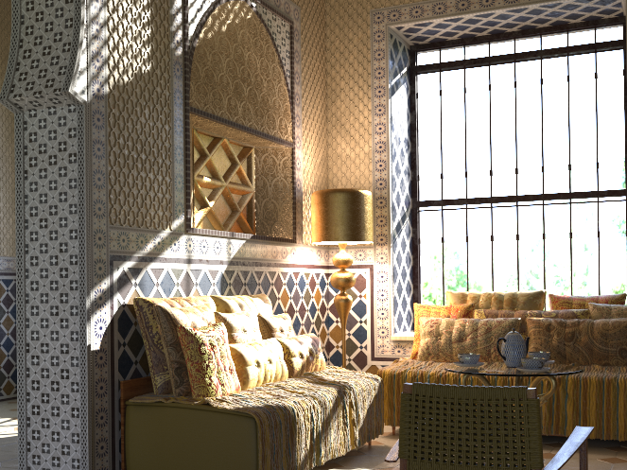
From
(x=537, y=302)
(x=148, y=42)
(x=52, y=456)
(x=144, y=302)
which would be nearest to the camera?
(x=52, y=456)

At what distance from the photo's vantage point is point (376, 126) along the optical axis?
35.6 feet

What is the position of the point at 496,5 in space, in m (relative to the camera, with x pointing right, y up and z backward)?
(2.20, 2.76, -10.33)

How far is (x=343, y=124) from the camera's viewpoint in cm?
1103

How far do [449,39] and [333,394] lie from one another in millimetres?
5928

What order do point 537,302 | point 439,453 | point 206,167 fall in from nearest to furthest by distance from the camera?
point 439,453 < point 206,167 < point 537,302

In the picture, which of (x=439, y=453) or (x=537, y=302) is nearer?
(x=439, y=453)

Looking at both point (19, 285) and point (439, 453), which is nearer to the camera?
point (439, 453)

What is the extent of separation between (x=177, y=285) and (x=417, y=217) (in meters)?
4.80

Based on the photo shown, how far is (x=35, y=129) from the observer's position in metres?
6.67

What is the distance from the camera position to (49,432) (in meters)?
6.47

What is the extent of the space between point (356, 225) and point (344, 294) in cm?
86

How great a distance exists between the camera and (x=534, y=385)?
6665 mm

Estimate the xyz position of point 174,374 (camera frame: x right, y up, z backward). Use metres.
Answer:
(-1.13, -1.13, -6.70)

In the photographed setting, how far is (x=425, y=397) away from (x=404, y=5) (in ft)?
25.8

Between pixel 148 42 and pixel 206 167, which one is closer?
pixel 148 42

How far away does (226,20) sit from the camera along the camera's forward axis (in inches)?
343

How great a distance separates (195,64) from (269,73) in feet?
5.43

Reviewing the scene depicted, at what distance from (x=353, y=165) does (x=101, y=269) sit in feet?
16.4

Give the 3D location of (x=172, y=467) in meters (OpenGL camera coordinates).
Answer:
(-1.10, -1.82, -6.44)

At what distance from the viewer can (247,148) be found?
31.5ft

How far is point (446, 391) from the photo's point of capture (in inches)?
150

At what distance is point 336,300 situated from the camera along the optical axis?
10005 mm
